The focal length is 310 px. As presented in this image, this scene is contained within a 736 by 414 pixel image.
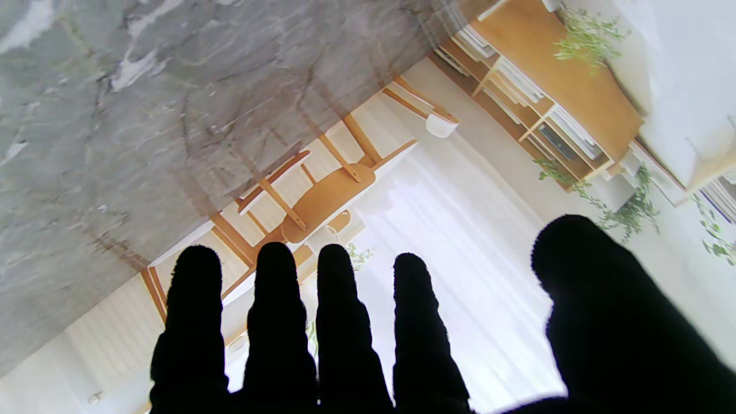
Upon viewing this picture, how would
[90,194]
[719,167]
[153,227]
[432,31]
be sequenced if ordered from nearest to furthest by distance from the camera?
[90,194] → [153,227] → [432,31] → [719,167]

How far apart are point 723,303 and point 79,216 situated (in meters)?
0.867

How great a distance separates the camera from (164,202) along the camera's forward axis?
0.327 m

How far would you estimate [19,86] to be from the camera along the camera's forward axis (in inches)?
4.86

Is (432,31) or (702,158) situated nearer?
(432,31)

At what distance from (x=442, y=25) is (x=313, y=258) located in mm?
402

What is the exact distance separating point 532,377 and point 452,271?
184 millimetres

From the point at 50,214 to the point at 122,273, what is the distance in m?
0.267

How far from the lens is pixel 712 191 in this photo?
564mm

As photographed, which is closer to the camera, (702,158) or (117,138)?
(117,138)

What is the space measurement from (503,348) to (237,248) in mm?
432

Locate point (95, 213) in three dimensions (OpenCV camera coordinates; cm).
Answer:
(-21.1, 0.3, 24.8)

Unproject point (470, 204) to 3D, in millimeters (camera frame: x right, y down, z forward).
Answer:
(175, -7, 500)

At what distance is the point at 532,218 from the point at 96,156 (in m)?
0.535

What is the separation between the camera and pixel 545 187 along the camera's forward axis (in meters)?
0.510

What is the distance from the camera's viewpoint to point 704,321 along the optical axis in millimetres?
490

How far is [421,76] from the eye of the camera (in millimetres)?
561

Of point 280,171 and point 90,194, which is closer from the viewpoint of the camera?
point 90,194

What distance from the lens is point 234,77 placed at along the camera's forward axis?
22.1 centimetres

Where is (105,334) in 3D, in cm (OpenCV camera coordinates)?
(-38.4, 18.9, 46.8)

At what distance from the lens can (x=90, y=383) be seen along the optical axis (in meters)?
0.450

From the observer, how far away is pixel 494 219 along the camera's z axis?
0.495m

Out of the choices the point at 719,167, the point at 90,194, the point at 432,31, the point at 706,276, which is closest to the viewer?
the point at 90,194
